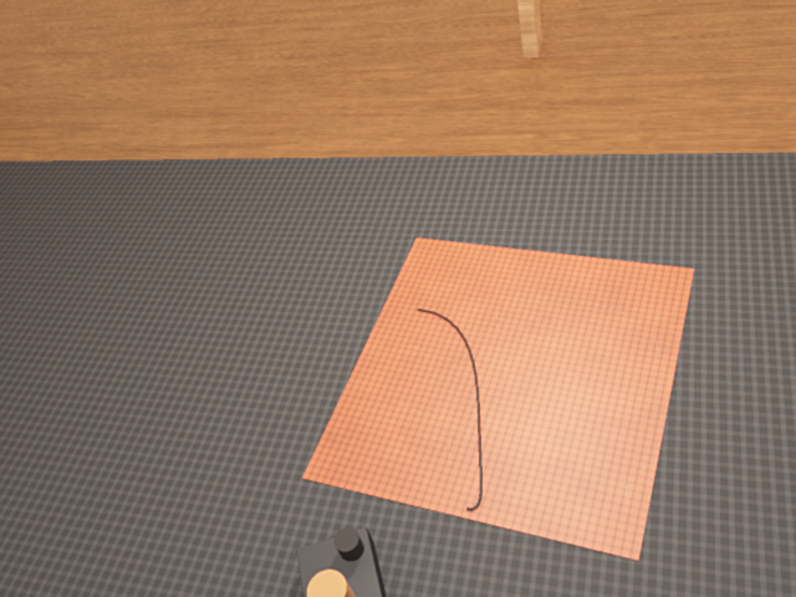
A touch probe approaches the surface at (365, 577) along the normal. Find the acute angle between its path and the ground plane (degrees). 90 degrees
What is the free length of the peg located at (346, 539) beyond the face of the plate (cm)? 2.2 cm
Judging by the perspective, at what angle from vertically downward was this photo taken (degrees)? 44 degrees
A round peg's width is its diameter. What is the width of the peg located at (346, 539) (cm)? 2.5 cm
